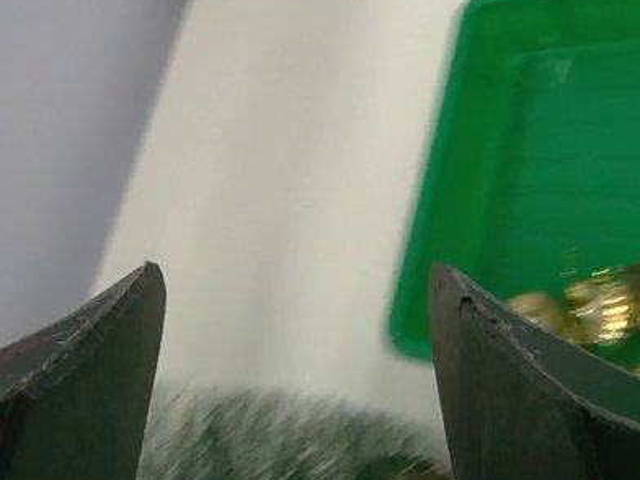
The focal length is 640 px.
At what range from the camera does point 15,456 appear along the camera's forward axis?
74mm

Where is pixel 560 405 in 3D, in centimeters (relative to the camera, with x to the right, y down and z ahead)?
(2.9, 2.0, 7.7)

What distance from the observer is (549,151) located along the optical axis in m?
0.421

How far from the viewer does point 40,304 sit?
0.715 metres

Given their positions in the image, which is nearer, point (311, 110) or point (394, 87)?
point (394, 87)

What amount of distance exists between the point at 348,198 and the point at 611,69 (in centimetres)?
21.1

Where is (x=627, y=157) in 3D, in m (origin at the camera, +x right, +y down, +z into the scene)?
(0.189, -0.051, 0.389)

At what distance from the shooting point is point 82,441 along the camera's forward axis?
0.314 feet

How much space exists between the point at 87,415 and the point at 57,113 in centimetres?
69.6

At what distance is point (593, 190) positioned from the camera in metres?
0.395

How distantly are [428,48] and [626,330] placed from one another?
0.905 feet

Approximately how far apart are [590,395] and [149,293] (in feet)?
0.290

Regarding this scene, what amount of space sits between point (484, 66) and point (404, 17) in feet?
0.439

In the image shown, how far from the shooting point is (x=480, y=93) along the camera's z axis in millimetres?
432

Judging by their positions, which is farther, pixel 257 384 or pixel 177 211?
pixel 177 211

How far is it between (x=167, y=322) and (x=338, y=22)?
12.65 inches

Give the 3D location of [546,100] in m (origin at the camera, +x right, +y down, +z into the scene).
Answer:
(0.156, -0.096, 0.435)

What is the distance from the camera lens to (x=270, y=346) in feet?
1.673

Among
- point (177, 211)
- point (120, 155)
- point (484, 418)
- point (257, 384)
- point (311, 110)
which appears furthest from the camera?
point (120, 155)

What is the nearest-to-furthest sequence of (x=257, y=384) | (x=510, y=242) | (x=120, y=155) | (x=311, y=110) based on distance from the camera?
(x=510, y=242) < (x=257, y=384) < (x=311, y=110) < (x=120, y=155)

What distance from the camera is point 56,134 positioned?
71.8 cm

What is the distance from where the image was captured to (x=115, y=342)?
11.0 cm

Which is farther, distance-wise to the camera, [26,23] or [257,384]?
[26,23]
